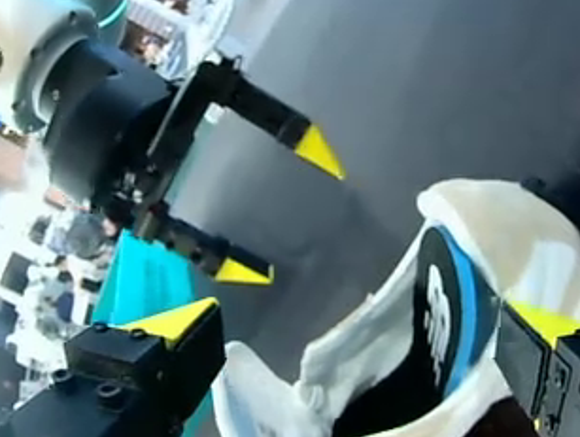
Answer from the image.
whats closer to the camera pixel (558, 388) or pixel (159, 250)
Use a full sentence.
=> In the comparison between pixel (558, 388) and pixel (159, 250), the closer to the camera is pixel (558, 388).
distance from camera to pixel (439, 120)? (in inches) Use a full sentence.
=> Relative to the camera, pixel (439, 120) sits at a depth of 12.7 inches.
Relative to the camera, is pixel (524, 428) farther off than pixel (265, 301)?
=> no
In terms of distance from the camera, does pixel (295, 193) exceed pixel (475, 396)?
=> yes
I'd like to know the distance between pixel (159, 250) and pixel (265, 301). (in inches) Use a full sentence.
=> The distance from pixel (159, 250) to pixel (265, 301) is 14.2 inches.
